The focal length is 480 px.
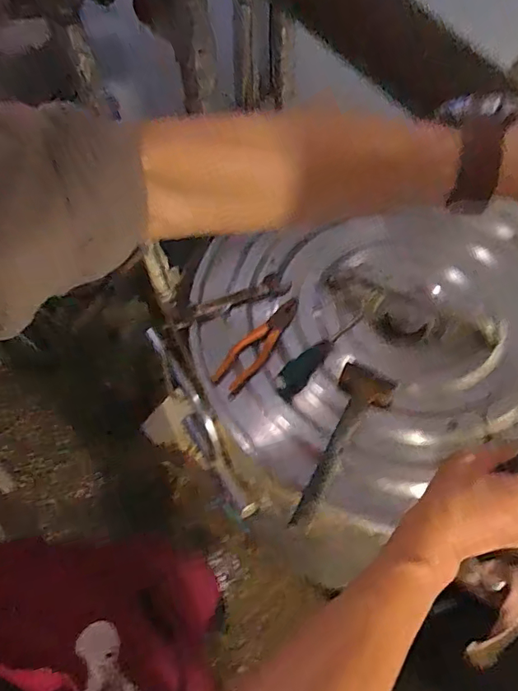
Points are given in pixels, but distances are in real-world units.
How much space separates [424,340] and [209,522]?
1135mm

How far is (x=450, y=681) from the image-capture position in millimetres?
969

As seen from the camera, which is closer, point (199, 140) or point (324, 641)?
point (199, 140)

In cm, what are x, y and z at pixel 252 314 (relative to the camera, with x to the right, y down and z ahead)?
(-1.1, -5.3, 82.1)

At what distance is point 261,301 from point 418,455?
343 millimetres

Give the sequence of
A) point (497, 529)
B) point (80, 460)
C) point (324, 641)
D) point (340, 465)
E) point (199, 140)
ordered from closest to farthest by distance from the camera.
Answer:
point (199, 140) < point (324, 641) < point (497, 529) < point (340, 465) < point (80, 460)

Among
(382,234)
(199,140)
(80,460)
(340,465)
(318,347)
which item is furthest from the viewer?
(80,460)

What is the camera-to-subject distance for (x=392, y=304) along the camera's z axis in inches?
31.31

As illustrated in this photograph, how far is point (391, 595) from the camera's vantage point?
0.361 m

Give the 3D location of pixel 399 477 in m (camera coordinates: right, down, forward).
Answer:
(0.194, 0.183, 0.669)

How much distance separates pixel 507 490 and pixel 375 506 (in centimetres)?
28.0

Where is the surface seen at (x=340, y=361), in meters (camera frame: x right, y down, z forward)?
(0.125, 0.025, 0.744)

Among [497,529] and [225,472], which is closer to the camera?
[497,529]

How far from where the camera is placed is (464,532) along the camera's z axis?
0.408 m

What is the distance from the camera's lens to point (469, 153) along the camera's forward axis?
276mm

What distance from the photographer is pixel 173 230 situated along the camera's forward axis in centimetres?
33.4

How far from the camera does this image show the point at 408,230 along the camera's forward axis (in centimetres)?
82.9

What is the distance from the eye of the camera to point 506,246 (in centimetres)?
82.0

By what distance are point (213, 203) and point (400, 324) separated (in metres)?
0.555

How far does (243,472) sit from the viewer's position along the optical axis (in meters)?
0.760

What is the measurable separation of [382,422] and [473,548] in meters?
0.278

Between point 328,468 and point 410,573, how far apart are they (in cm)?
25.5

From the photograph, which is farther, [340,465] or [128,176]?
[340,465]
